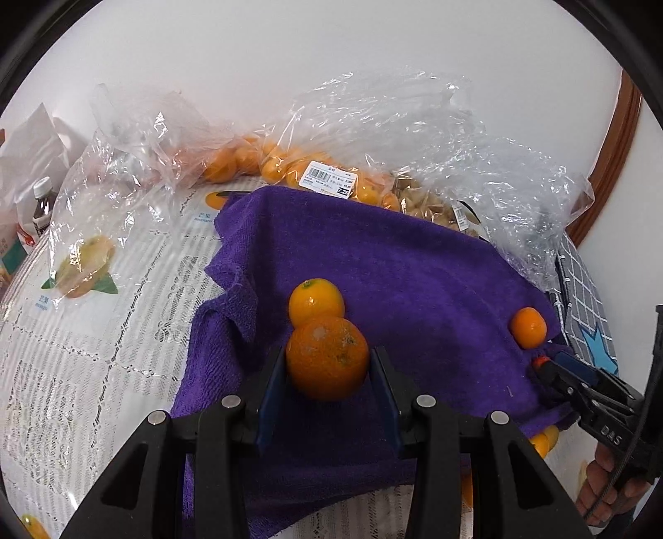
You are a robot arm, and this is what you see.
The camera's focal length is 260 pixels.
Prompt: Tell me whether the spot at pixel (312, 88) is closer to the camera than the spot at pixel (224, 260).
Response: No.

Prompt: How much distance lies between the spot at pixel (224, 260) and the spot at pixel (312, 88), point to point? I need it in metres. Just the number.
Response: 0.288

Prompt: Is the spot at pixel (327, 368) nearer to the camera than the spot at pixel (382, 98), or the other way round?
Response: spot at pixel (327, 368)

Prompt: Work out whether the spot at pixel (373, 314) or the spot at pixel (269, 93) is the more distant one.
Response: spot at pixel (269, 93)

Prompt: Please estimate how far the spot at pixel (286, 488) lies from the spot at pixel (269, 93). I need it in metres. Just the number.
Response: 0.401

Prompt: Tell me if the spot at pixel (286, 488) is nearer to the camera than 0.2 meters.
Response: Yes.

